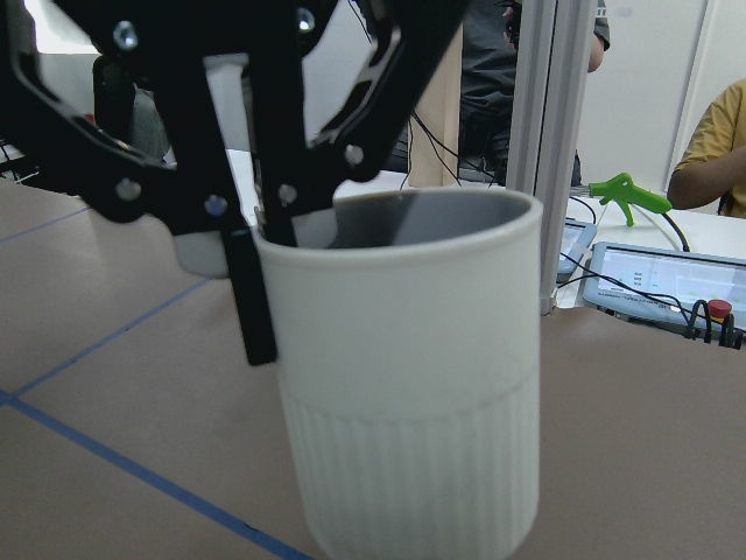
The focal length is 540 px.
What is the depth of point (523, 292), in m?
0.15
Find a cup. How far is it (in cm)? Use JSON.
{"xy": [405, 321], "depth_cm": 13.5}
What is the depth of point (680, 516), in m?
0.39
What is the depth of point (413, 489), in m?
0.15
